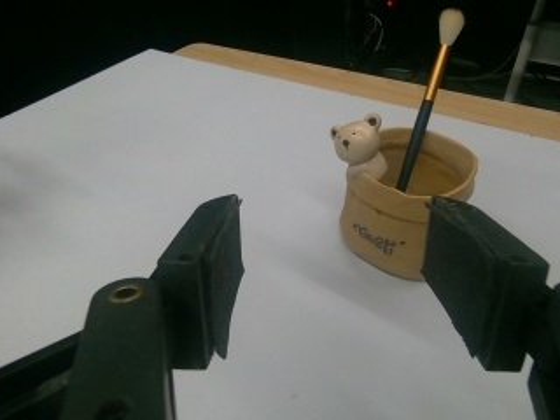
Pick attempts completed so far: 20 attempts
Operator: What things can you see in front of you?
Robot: I can see a tan cup with a small bear on its rim, a brush standing in the cup, a white tabletop with a wooden strip along its edge, and my dark gripper fingers.
Operator: Find which of point (170, 107) and point (338, 167) lies farther from the camera.
Robot: Point (170, 107), I'd say.
Operator: How far into the scene is the brush near (427, 93), counting from the camera?
Robot: Close to 23.7 cm.
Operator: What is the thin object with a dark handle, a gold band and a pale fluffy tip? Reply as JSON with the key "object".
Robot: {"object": "brush"}
Operator: Okay, point (39, 105) versus point (329, 102): which one's closer to the camera?
Robot: Point (329, 102) is nearer the lens.
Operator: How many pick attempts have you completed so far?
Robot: I have completed 20 attempts so far.
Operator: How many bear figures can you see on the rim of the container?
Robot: There is one bear figure on the rim.
